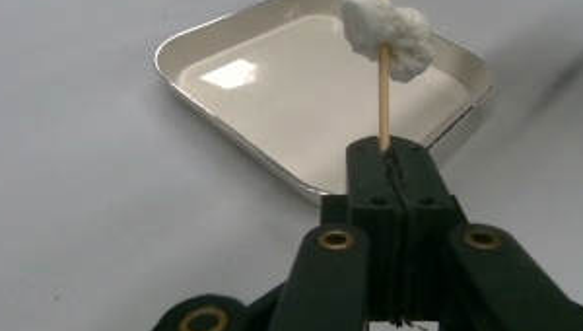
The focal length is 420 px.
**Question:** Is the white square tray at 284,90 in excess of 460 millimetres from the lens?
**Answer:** no

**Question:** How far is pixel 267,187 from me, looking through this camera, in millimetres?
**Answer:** Depth: 192 millimetres.

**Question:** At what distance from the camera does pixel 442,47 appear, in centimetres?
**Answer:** The depth is 25.4 centimetres.

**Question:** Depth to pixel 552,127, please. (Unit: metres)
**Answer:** It's about 0.230 metres away.

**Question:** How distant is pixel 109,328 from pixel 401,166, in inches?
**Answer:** About 4.5 inches apart.

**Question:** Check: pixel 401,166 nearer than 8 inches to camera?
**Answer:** yes

